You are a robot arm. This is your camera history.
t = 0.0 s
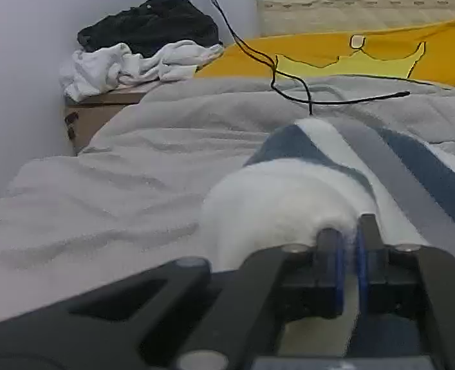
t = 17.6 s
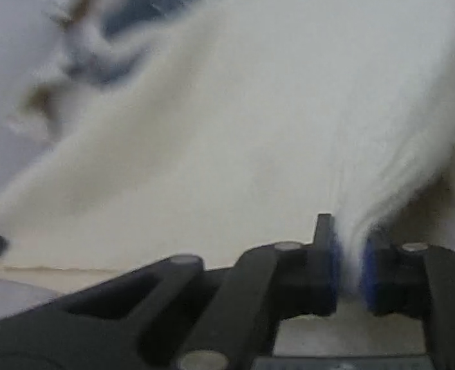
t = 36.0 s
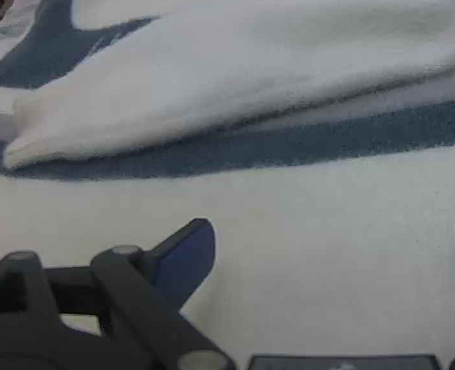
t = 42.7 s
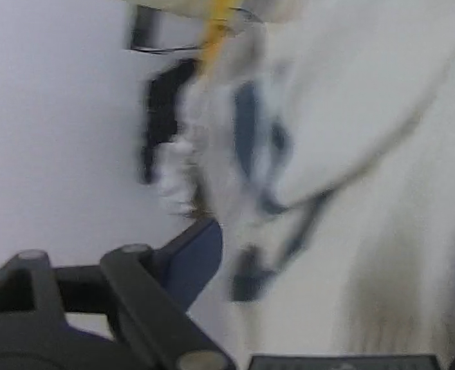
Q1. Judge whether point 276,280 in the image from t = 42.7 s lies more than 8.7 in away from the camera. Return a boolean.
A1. true

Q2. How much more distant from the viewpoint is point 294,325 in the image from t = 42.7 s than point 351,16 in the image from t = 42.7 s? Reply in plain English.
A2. Point 294,325 in the image from t = 42.7 s sits 3.6 in further back.

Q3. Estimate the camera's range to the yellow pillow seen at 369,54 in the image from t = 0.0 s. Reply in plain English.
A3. It's roughly 37.1 in from the lens.

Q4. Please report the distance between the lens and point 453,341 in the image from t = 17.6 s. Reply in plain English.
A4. The depth is 2.4 in.

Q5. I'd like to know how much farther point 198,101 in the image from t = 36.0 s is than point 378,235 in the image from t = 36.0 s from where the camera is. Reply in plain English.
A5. Estimated 3.0 in.

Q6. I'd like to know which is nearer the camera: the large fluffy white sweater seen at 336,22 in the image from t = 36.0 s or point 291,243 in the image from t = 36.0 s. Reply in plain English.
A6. point 291,243 in the image from t = 36.0 s

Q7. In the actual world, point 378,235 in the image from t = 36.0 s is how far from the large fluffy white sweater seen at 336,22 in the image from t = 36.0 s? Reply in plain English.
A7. Somewhere around 4.7 in.

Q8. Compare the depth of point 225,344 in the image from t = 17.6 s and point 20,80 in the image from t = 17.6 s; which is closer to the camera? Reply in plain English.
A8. Point 225,344 in the image from t = 17.6 s is closest.

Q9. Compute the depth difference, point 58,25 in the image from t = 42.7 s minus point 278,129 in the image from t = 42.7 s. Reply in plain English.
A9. Looks like 40.4 in.

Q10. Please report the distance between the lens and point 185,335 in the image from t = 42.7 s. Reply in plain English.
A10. Around 2.8 in.

